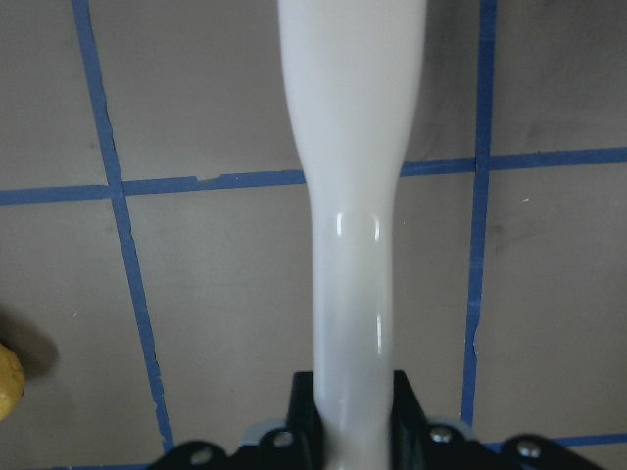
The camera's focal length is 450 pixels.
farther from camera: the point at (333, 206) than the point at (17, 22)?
no

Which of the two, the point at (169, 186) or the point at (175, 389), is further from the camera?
the point at (175, 389)

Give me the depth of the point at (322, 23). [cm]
11.2 cm

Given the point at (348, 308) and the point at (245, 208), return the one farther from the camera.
the point at (245, 208)

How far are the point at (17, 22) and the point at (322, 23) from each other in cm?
25.4 cm

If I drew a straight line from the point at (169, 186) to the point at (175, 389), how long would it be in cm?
16.4 cm

